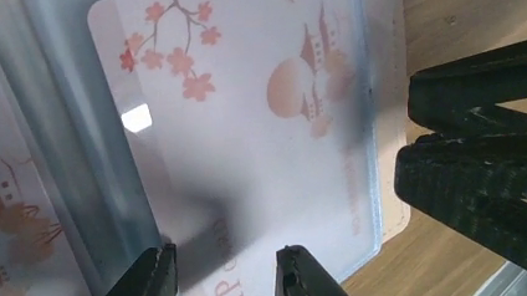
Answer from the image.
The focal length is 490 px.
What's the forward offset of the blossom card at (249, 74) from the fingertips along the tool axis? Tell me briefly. The gripper's remaining advance to be level with the blossom card at (249, 74) is 0.7 inches.
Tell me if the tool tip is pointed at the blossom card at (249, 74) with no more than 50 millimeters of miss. Yes
